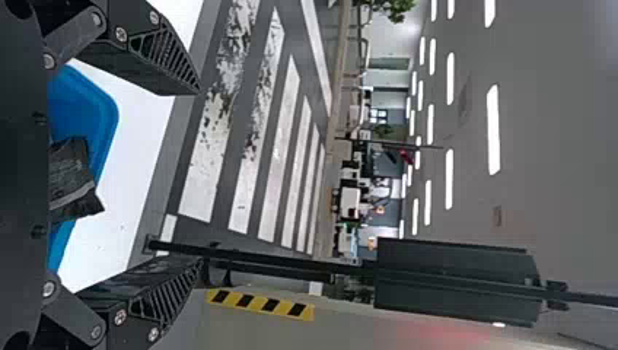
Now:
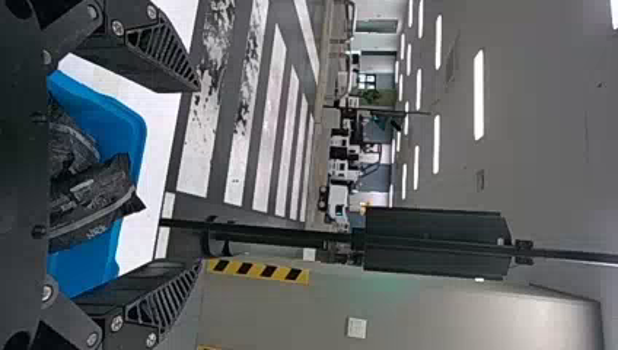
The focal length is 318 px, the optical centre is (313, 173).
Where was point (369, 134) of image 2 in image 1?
[380, 168]
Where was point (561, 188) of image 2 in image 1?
[590, 227]
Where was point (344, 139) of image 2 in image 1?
[355, 171]
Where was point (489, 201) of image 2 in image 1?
[507, 239]
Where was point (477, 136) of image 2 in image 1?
[492, 170]
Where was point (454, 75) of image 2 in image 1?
[466, 110]
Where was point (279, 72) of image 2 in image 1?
[291, 101]
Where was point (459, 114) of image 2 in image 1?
[473, 148]
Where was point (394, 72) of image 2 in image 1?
[405, 107]
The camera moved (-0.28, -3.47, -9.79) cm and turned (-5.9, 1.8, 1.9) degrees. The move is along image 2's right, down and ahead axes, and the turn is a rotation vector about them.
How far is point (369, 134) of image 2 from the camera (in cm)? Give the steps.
In image 1: (380, 168)
Lens distortion: small
With the camera's turn undone = (380, 168) rotated by (5.9, -1.8, -1.9) degrees = (369, 133)
Shift in y = 133 - 134 = -1 px, too small to triangulate
Estimated depth: about 990.6 cm
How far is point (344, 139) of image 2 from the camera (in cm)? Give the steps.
In image 1: (355, 171)
Lens distortion: small
With the camera's turn undone = (355, 171) rotated by (5.9, -1.8, -1.9) degrees = (344, 137)
Shift in y = 137 - 139 = -2 px, too small to triangulate
Estimated depth: about 971.1 cm
